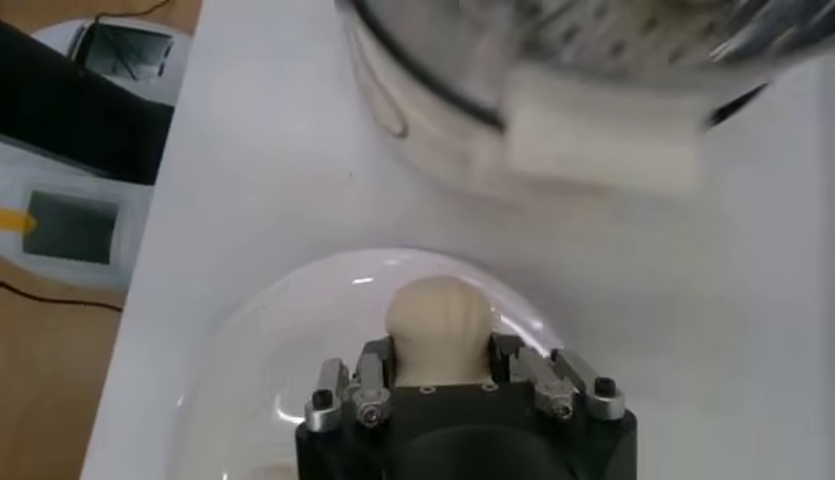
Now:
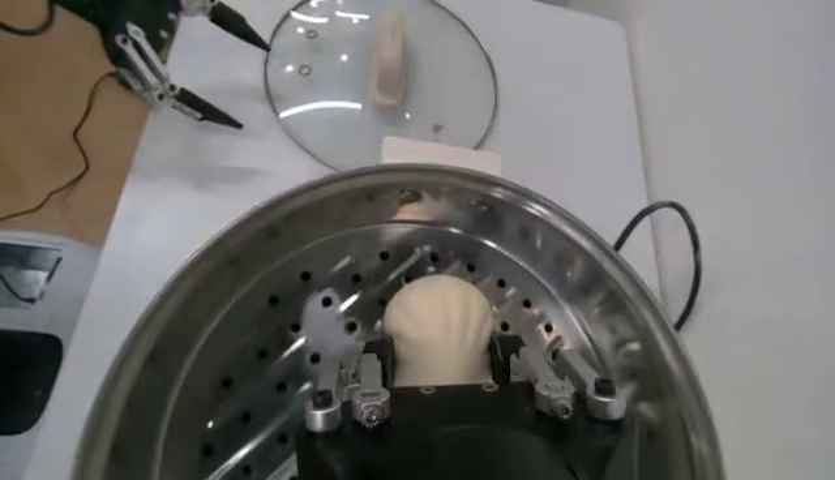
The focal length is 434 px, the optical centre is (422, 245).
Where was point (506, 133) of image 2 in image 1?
out of view
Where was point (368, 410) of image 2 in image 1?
moved
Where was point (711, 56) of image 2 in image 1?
out of view
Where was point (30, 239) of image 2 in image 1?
[145, 27]
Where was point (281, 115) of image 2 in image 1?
out of view
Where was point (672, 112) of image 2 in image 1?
out of view
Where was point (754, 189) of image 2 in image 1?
out of view
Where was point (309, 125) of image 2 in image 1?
out of view
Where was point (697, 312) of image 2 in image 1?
out of view
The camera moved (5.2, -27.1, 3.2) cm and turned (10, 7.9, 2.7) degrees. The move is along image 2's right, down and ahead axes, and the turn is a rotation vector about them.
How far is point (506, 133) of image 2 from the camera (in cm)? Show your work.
In image 1: out of view, so can't triangulate
Estimated depth ≈ 51.6 cm
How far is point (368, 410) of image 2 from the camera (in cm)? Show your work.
In image 1: it moved, so can't triangulate
Estimated depth ≈ 14.3 cm
